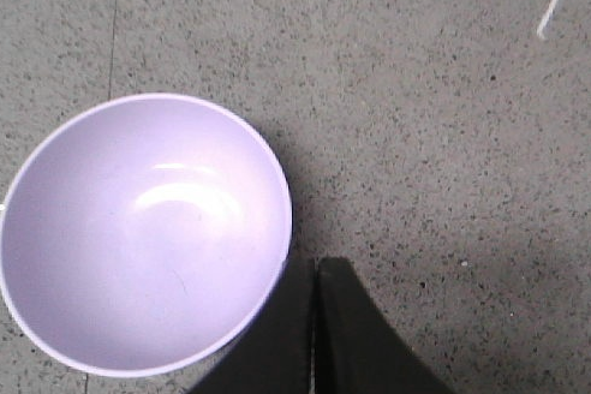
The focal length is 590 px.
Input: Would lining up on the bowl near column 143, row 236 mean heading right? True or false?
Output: false
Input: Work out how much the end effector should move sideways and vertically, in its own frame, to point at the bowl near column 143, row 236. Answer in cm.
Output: 9.0 cm left, 8.4 cm down
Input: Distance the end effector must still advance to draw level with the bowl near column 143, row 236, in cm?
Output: 18.0 cm
